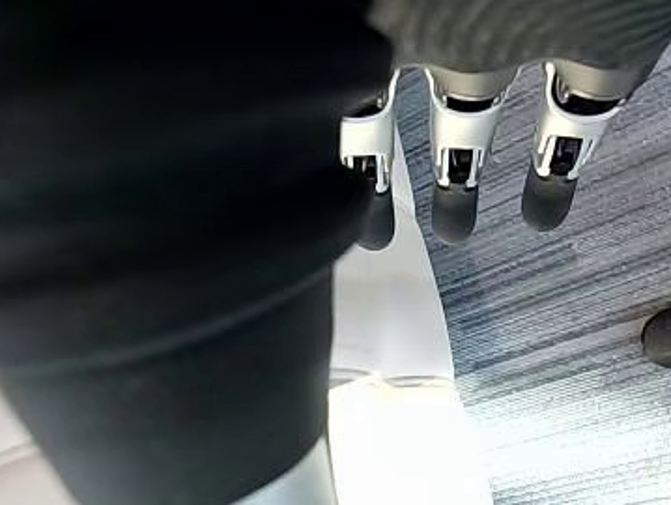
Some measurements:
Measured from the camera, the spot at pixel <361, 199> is 6.6cm away.
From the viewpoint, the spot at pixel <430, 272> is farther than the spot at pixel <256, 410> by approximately 56.7cm.
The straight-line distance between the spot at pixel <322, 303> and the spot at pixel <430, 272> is 57.3cm.
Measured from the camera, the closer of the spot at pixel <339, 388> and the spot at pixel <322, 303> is the spot at pixel <322, 303>.
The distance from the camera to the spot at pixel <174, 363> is 5.8cm.
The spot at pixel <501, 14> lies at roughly 7.6cm from the camera.
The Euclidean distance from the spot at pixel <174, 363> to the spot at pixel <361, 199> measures 2.7cm.
